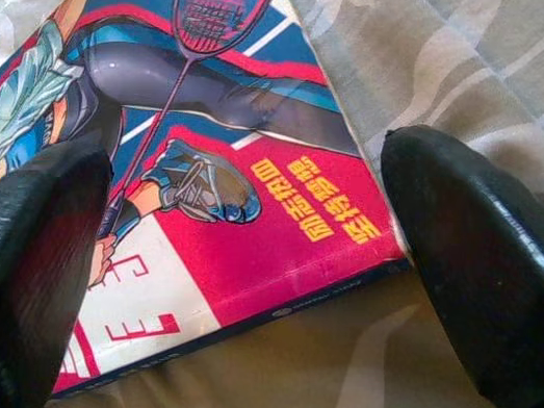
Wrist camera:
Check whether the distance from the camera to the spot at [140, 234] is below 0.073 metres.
no

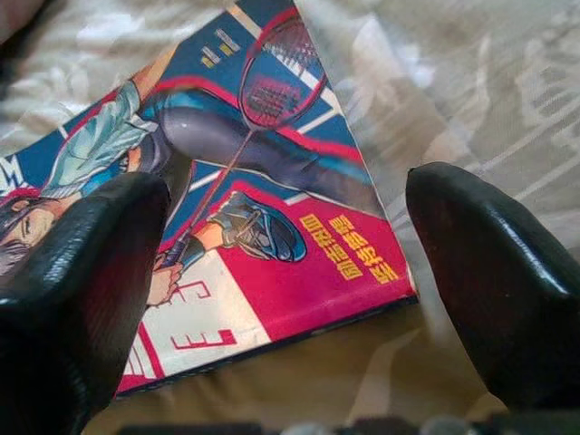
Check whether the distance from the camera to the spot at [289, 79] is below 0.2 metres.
yes

